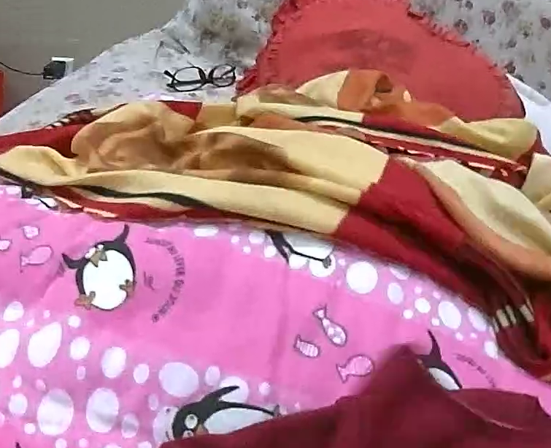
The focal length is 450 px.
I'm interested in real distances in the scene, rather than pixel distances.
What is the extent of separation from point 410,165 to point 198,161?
6.47 inches

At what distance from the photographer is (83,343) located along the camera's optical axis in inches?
8.00

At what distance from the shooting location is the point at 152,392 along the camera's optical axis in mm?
195

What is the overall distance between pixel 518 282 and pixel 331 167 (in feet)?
0.496

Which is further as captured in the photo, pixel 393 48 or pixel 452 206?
pixel 393 48

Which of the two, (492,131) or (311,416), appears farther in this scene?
(492,131)

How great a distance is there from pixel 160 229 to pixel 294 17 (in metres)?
0.548

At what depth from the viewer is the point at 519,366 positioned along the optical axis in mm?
247

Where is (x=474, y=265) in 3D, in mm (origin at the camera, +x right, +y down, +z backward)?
(130, 24, -273)

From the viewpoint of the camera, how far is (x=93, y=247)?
24.3 centimetres

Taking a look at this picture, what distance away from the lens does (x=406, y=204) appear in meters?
0.288

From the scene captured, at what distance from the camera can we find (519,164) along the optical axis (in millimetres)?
414

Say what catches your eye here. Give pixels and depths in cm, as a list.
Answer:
- pink penguin-print blanket (28, 357): 19.4 cm
- grey flowered headboard cushion (540, 20): 67.6 cm

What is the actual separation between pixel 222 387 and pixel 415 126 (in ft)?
1.053

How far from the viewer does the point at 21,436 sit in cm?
16.9

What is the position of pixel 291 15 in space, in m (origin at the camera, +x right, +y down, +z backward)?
(0.009, -0.355, -0.702)

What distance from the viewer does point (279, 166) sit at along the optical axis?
0.992ft

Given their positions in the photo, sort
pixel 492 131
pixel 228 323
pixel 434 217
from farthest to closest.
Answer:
pixel 492 131
pixel 434 217
pixel 228 323
